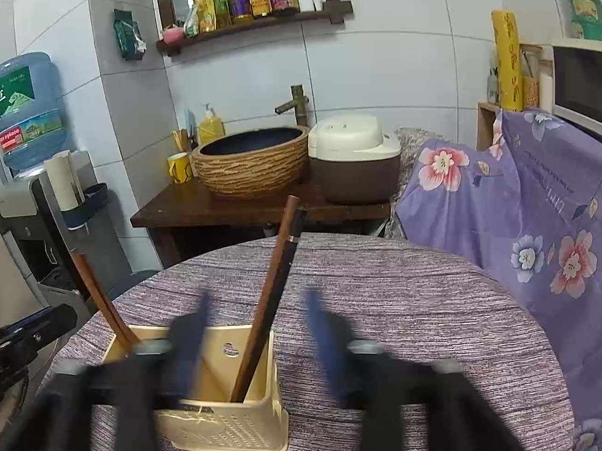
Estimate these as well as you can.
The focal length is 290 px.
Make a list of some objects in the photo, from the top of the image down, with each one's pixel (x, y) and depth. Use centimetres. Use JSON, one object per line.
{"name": "bronze faucet", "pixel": [299, 102], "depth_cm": 94.3}
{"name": "yellow soap bottle", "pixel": [211, 128], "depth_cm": 108.3}
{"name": "brown and white container", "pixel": [352, 161], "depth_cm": 60.2}
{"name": "woven vessel sink", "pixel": [251, 164], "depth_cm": 73.9}
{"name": "yellow mug", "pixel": [180, 169], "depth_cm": 107.8}
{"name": "brown wooden chopstick", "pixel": [292, 222], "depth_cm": 19.2}
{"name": "brown wooden chopstick", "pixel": [126, 337], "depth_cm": 22.1}

